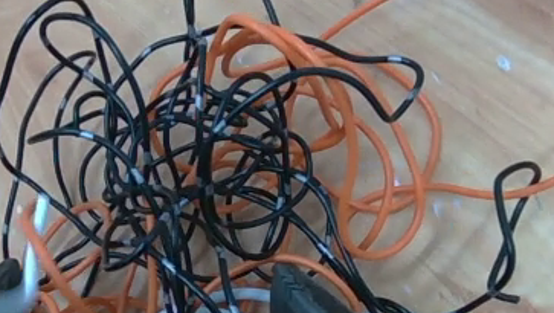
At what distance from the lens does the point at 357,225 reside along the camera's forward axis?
0.541 ft

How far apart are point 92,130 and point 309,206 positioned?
0.208ft

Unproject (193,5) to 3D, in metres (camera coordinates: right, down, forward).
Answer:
(-0.024, -0.042, 0.185)

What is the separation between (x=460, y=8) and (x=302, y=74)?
0.049 meters

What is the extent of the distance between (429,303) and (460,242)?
16 millimetres

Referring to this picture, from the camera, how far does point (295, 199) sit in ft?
0.513

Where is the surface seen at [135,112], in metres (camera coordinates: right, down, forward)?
(-0.039, -0.012, 0.178)

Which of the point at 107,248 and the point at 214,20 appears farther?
the point at 214,20

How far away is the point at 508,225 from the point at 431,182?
2.0 cm

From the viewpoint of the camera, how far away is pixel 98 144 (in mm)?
162

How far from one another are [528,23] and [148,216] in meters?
0.106

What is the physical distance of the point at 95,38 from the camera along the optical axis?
18.5 centimetres

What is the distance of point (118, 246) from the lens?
6.04 inches

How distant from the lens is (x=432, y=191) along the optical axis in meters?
0.166

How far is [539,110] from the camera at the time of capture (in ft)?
0.556

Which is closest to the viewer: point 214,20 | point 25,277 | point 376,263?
point 25,277

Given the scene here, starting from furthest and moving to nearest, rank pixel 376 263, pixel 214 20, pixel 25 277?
pixel 214 20, pixel 376 263, pixel 25 277

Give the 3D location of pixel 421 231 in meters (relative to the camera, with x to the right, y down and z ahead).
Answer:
(0.034, 0.018, 0.164)

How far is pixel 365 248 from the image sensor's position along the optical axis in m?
0.162

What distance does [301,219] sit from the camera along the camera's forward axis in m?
0.153

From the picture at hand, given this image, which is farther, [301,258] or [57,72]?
[57,72]

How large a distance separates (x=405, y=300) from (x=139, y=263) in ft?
0.209

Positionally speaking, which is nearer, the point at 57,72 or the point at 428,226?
the point at 428,226
